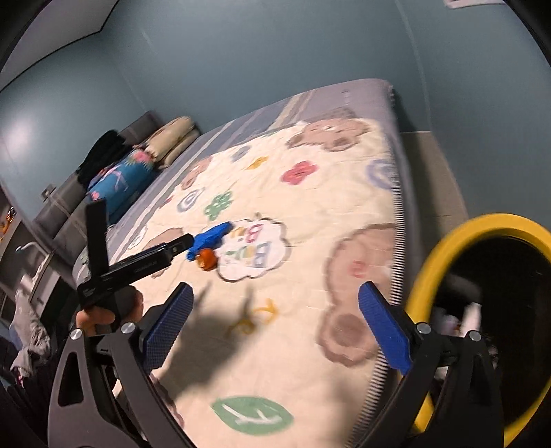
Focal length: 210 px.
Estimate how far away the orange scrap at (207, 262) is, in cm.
41.0
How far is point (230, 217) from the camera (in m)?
0.47
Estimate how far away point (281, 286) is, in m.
0.28
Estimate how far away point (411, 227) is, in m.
0.31
